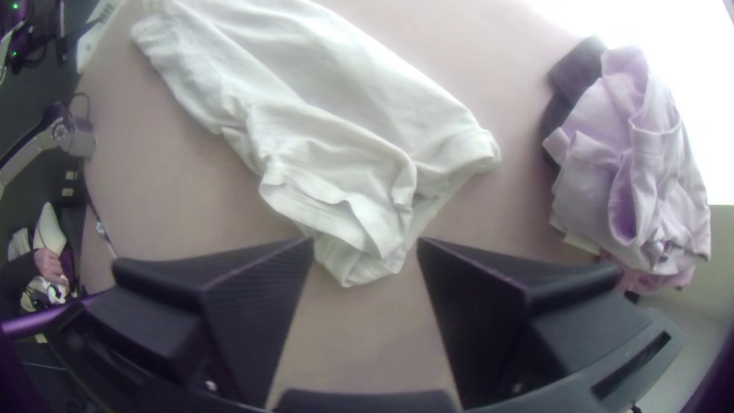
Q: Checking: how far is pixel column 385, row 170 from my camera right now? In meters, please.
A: 0.238 meters
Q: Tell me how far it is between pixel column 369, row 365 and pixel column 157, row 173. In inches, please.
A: 14.9 inches
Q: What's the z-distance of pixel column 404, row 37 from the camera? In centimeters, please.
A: 26.4 centimeters
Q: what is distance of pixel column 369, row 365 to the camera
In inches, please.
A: 9.9 inches
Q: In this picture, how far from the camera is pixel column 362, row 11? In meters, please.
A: 0.270 meters
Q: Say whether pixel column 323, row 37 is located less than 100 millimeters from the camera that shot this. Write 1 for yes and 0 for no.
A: 0
